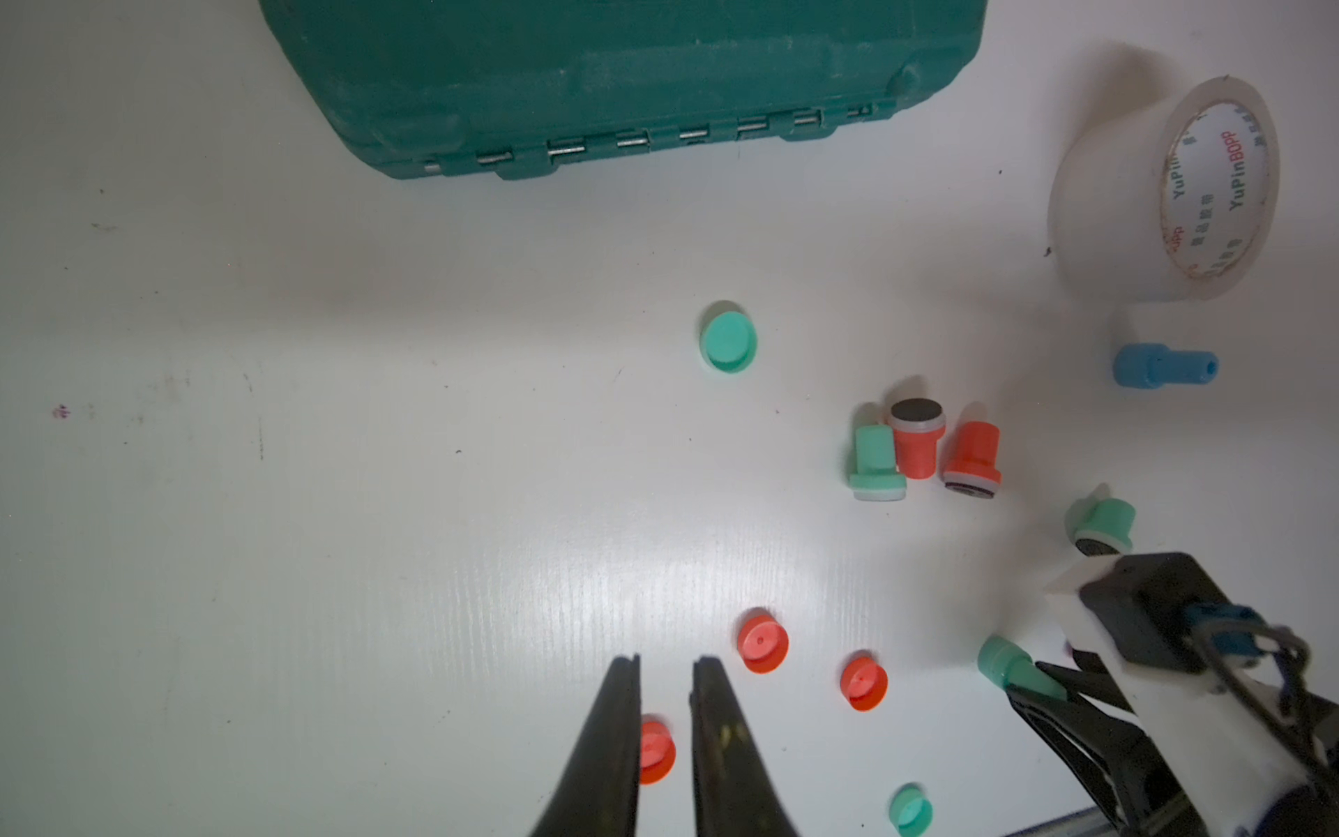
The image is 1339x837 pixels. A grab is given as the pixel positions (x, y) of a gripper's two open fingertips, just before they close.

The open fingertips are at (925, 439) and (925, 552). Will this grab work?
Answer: No

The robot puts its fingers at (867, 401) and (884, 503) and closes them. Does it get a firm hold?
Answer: Yes

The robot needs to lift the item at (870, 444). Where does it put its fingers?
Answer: [[869, 525], [892, 367]]

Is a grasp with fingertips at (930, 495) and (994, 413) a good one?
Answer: Yes

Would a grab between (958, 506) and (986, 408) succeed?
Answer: Yes

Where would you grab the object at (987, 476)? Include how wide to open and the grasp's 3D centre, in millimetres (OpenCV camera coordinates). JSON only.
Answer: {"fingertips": [[951, 529], [971, 380]], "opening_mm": 79, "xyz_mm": [164, 20, 261]}

